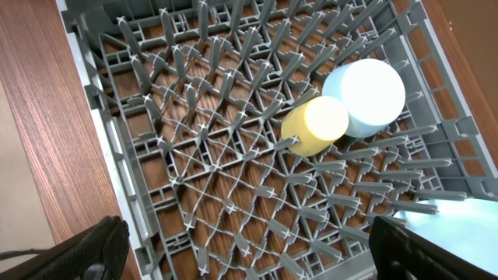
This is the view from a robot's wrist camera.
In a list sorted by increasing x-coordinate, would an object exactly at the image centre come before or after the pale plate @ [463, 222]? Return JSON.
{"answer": "before"}
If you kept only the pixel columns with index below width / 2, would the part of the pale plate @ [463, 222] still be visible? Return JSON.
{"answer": "no"}
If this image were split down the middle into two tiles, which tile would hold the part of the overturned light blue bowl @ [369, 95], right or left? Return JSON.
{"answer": "right"}
